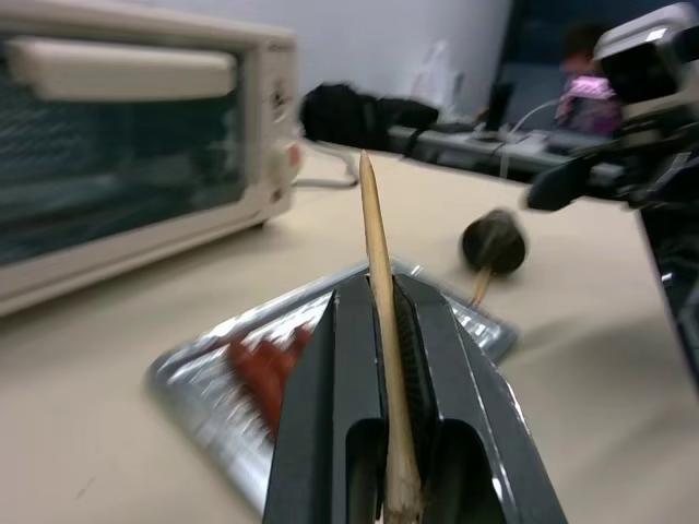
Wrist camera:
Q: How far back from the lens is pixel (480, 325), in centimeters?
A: Roughly 32.2 cm.
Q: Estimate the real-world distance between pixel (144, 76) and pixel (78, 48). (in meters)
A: Roughly 0.032 m.
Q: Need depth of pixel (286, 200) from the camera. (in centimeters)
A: Roughly 44.4 cm.
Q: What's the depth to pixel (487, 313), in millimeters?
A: Roughly 335 mm.
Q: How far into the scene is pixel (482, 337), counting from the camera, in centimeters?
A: Roughly 30.9 cm.
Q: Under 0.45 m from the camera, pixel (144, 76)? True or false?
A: True.
